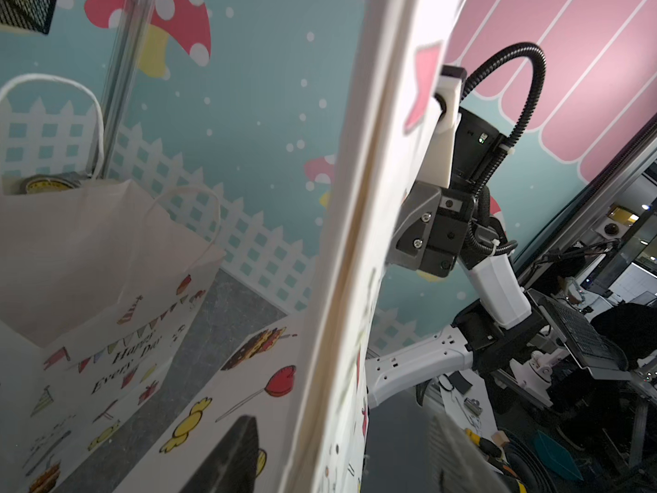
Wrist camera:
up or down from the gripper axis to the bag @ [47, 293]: down
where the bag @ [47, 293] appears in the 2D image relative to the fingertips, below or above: above
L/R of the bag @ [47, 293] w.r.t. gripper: left
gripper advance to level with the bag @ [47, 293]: 233 millimeters
